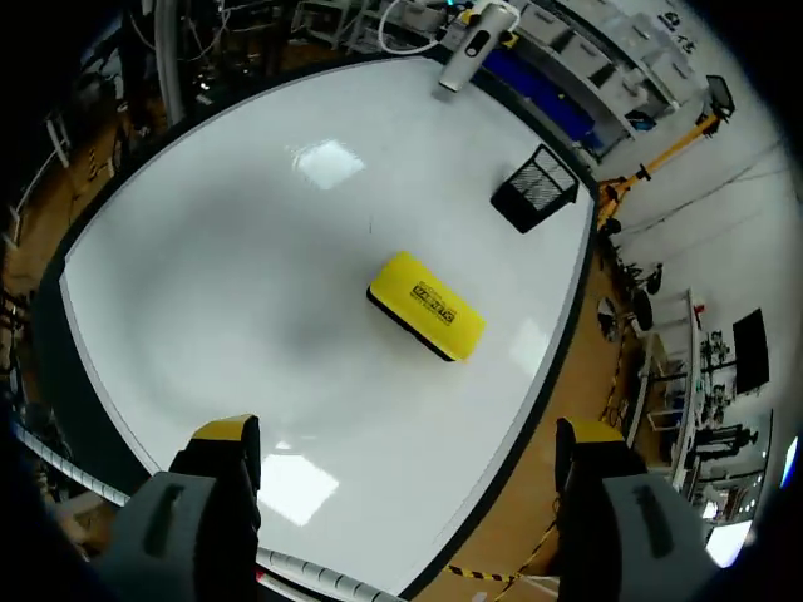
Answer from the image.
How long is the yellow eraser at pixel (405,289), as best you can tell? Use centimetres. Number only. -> 10.9
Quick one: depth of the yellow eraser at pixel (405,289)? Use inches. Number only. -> 9.0
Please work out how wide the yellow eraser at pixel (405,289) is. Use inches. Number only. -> 2.0
